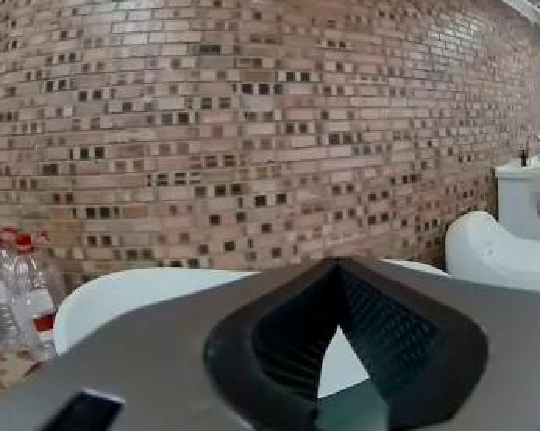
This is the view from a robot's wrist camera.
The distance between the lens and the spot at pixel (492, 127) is 115.5 centimeters.
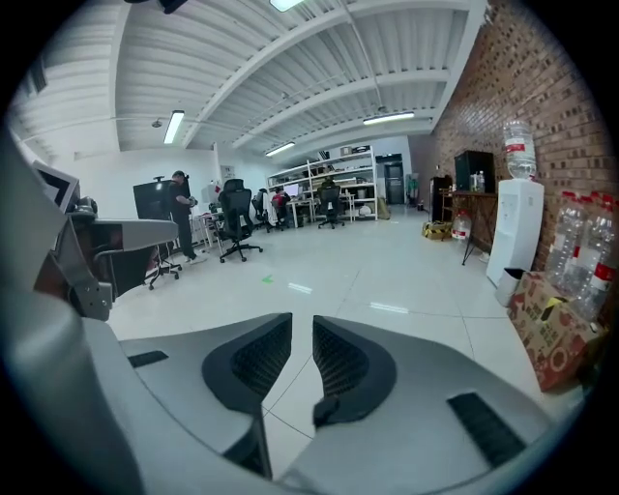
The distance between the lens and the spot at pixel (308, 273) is 145.1 centimeters.
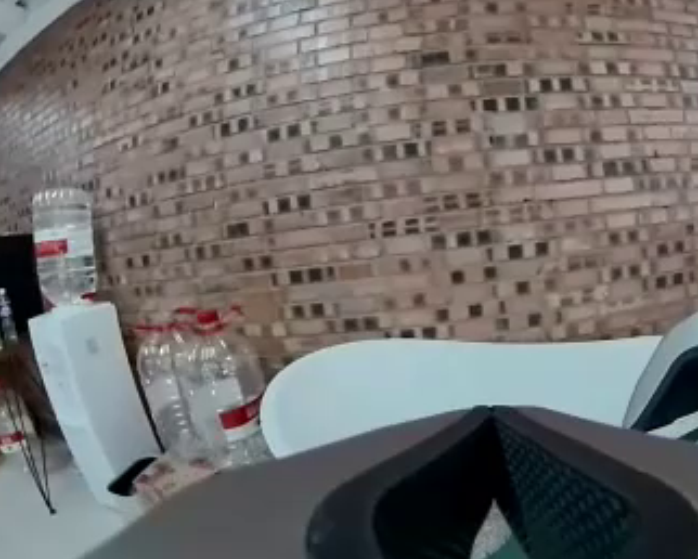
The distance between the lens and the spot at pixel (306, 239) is 115.2 centimeters.
